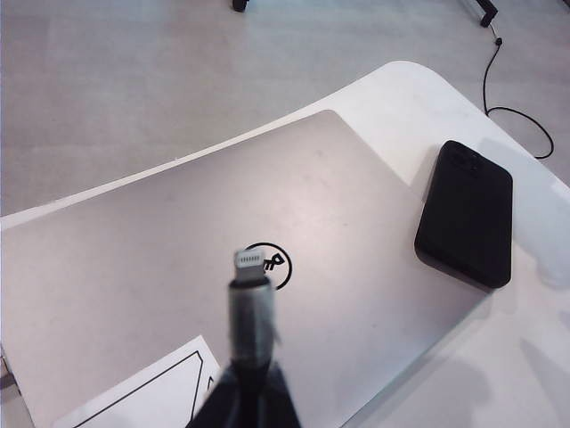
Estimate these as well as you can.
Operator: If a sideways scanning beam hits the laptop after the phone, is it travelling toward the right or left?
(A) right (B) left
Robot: B
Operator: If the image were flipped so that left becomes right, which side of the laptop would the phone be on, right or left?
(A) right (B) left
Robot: B
